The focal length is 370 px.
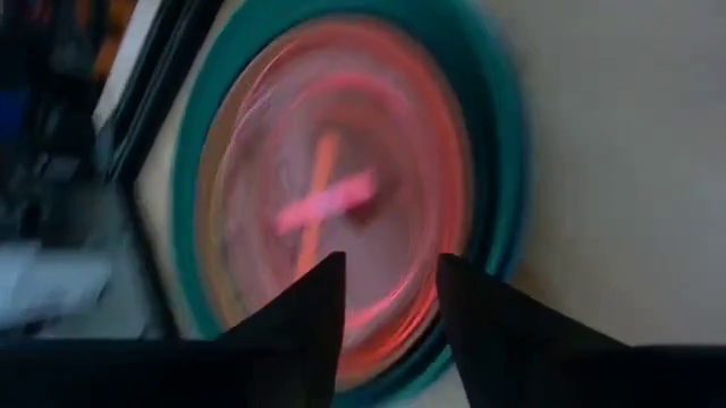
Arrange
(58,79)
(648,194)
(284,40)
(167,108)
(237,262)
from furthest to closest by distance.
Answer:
(58,79), (167,108), (237,262), (284,40), (648,194)

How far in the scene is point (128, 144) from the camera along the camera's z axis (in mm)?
403

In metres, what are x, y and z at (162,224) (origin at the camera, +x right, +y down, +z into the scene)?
(-0.202, 0.017, 0.365)

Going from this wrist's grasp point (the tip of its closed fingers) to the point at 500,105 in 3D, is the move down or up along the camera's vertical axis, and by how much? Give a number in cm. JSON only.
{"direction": "up", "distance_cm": 6.0}

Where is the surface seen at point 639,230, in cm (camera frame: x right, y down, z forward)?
(10.1, 0.8, 13.5)

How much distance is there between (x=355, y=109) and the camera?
0.591 feet

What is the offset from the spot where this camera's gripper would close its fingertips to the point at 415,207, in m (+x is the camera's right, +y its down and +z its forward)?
(0.011, -0.019, 0.048)

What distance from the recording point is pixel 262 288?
8.46 inches

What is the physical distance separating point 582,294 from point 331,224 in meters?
0.116

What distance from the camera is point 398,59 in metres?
0.163

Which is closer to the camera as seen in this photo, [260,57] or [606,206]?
[606,206]

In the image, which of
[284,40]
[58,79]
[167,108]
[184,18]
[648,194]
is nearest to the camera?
[648,194]

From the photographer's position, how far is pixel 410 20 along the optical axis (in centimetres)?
16.2

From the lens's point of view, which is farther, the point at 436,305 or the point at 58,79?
the point at 58,79

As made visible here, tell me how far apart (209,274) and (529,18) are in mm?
225

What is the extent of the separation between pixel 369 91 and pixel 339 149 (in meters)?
0.032

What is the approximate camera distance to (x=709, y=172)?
12.5cm

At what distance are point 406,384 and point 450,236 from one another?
0.070 metres

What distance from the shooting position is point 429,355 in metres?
0.156

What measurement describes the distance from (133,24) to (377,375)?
0.488 metres

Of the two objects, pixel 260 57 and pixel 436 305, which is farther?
pixel 260 57

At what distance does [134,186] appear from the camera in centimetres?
41.5

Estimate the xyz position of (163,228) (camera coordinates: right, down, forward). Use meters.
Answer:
(-0.200, 0.020, 0.363)

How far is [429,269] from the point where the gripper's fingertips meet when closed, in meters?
0.043

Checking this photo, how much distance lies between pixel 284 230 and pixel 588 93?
162 mm

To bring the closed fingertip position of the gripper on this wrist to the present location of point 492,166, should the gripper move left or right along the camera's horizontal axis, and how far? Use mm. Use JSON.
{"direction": "right", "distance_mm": 41}

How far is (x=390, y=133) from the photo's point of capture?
168 millimetres
